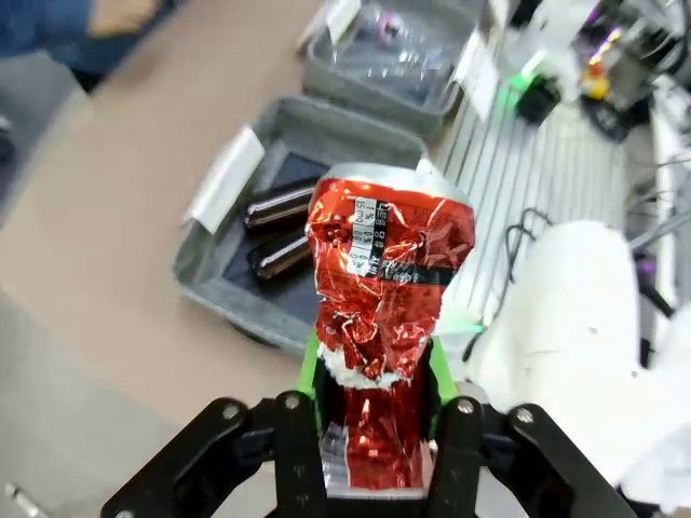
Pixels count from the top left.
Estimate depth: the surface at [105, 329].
About 459 millimeters.
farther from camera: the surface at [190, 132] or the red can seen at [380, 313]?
The surface at [190, 132].
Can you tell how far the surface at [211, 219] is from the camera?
About 475 millimeters.
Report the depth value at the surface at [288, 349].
About 464 millimeters.
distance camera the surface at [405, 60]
About 657 millimeters.
